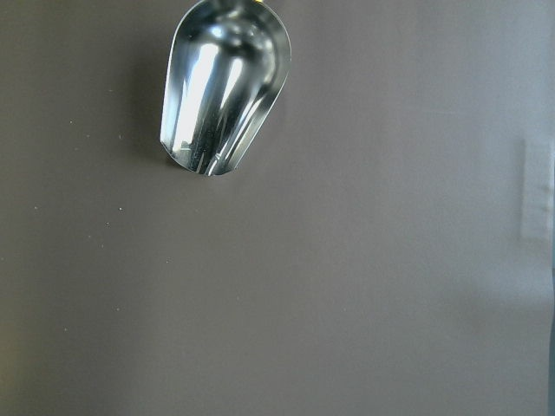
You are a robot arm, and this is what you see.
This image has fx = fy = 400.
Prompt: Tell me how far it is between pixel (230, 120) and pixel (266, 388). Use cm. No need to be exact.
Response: The distance is about 24 centimeters.

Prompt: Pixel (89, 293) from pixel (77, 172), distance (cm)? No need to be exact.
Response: They're about 10 centimeters apart.

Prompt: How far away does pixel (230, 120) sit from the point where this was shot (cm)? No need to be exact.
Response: Estimated at 34 centimeters.

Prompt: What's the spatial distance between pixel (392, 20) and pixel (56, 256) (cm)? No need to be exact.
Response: Roughly 37 centimeters in a straight line.

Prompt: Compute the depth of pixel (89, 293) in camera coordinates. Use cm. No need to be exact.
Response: It's roughly 34 centimeters from the lens.

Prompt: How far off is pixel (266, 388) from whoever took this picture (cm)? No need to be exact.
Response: 35 centimeters or so.

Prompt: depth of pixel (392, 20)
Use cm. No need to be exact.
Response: The camera is 39 centimeters from pixel (392, 20).

